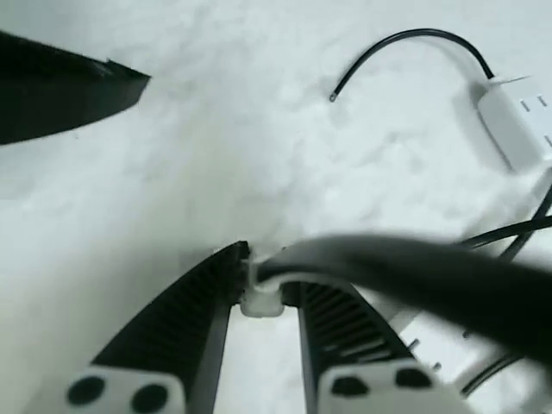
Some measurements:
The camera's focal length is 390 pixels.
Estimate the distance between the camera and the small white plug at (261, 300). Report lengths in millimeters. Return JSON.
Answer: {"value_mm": 125}
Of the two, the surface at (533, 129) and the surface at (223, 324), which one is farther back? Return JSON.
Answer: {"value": "surface at (533, 129)"}
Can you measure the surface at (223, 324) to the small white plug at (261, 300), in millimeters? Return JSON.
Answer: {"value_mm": 15}
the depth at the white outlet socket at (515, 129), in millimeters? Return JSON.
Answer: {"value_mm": 200}
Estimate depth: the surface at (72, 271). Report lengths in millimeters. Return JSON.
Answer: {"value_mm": 175}
